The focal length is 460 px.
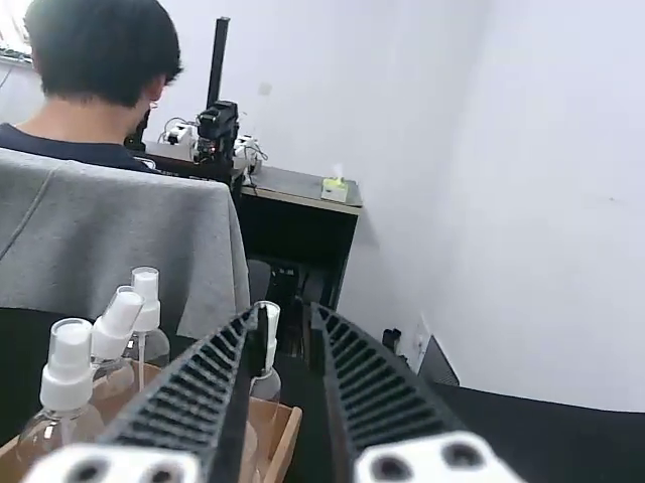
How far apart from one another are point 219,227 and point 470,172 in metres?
0.94

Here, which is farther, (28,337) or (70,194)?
(70,194)

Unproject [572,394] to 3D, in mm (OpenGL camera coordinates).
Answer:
(438, -273, -787)

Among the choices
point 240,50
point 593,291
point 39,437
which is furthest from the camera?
point 240,50

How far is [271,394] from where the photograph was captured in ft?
1.06

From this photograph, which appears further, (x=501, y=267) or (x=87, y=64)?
(x=501, y=267)

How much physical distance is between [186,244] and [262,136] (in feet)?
4.47

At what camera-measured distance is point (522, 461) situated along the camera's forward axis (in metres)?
0.39

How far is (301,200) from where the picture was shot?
5.067 feet

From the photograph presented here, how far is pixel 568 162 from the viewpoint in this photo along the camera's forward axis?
91.6 cm

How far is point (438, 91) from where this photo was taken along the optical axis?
1.75 meters

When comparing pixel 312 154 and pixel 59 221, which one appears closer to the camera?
pixel 59 221

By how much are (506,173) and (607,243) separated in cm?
42.1

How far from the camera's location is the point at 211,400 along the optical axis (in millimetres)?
91

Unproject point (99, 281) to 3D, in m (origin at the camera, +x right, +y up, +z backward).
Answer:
(-0.311, -0.065, -0.658)

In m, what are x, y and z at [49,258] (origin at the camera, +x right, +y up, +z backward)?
(-0.370, -0.031, -0.639)

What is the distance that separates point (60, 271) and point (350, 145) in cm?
141.6

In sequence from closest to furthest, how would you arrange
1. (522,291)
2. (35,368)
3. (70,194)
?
(35,368) → (70,194) → (522,291)

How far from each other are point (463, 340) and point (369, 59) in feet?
3.83

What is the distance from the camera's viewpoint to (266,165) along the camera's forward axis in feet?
6.49

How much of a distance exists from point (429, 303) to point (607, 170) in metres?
0.81

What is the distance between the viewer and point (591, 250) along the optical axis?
0.81 metres

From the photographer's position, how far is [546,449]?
0.41 m
